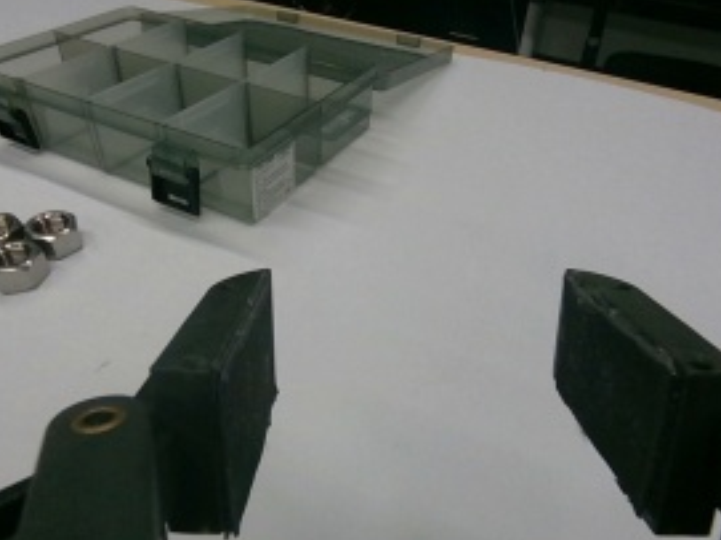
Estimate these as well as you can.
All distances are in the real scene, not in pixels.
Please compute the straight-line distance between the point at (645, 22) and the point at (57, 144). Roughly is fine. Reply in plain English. Taking depth into account, the point at (645, 22) and the point at (57, 144) are 1539 millimeters apart.
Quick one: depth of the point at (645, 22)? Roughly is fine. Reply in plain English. Looking through the camera, the point at (645, 22) is about 1449 millimeters away.
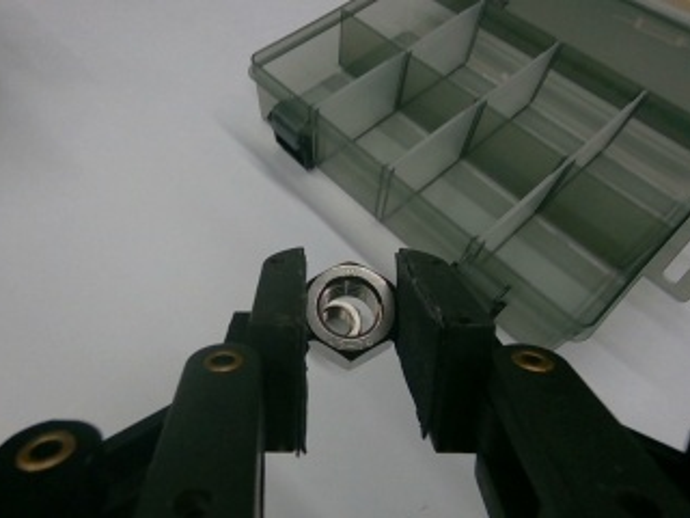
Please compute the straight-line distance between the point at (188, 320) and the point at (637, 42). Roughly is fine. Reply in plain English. Taking depth into account, the point at (188, 320) and the point at (637, 42) are 318 millimeters apart.
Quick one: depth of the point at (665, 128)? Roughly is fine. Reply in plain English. Looking through the camera, the point at (665, 128) is about 237 millimeters away.
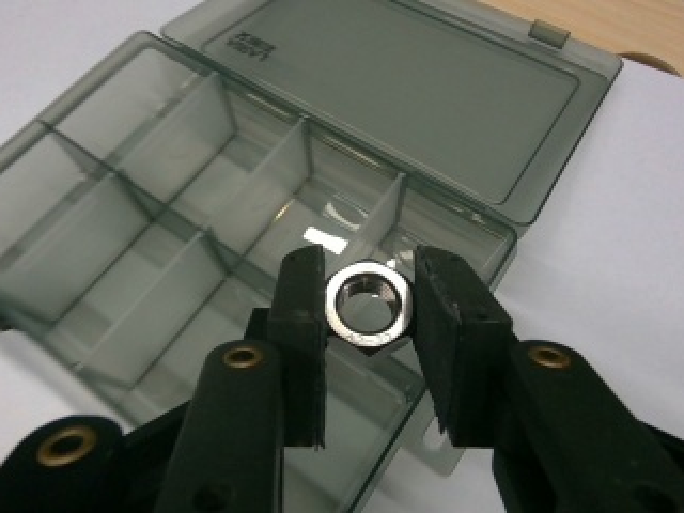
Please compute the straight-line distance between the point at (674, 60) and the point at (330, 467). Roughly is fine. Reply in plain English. Taking depth into account, the point at (674, 60) and the point at (330, 467) are 303 millimeters apart.
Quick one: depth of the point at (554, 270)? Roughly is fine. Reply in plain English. Looking through the camera, the point at (554, 270) is about 206 millimeters away.
